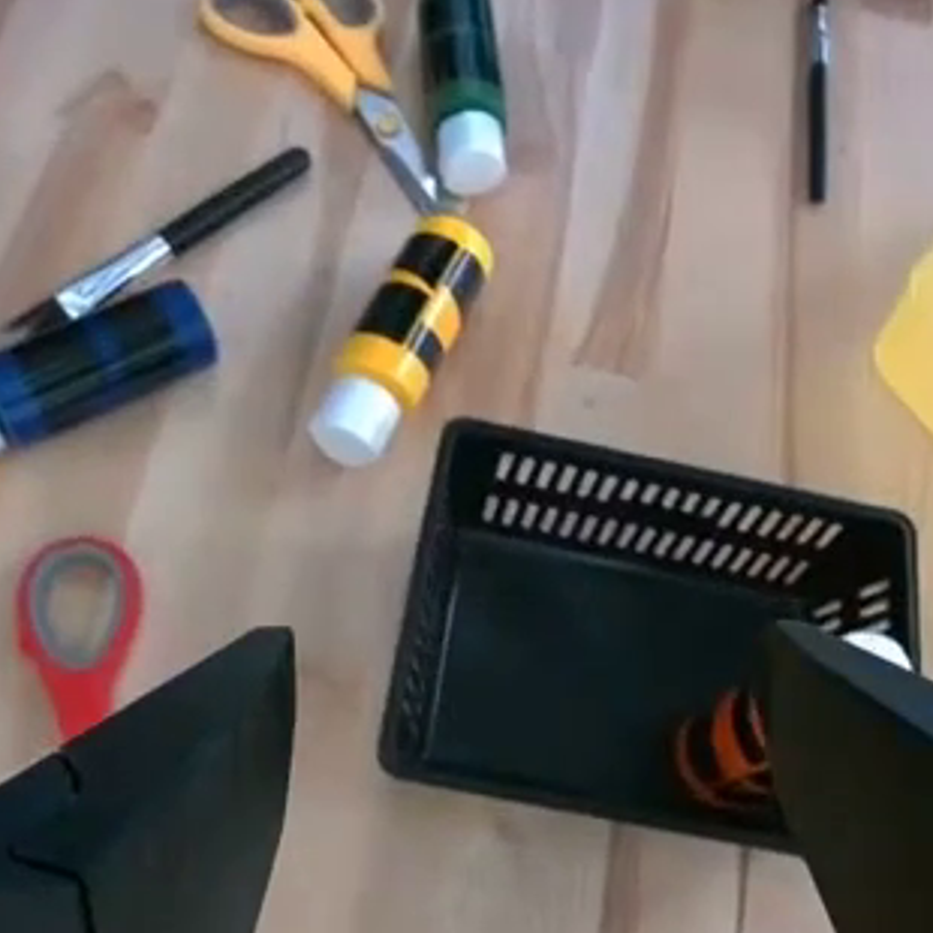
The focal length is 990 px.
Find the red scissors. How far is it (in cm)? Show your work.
Position in the image: (79, 666)
Opposite edges: (19, 639), (133, 639)
Size in the image = 133 - 19 = 114 px
Actual size ≈ 3.5 cm
Distance from the camera = focal length · actual size / size in the image = 990 · 3.5 / 114 = 30.4 cm
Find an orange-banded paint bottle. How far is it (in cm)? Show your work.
Position in the image: (398, 347)
Opposite edges: (332, 458), (468, 228)
Size in the image = √((468 - 332)² + (458 - 228)²) = 267 px
Actual size ≈ 10.0 cm
Distance from the camera = focal length · actual size / size in the image = 990 · 10.0 / 267 = 37.1 cm
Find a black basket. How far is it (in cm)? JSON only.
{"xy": [615, 564], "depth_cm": 34.8}
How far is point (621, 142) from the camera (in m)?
0.435
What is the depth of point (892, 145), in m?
0.457
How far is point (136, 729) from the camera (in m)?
0.079
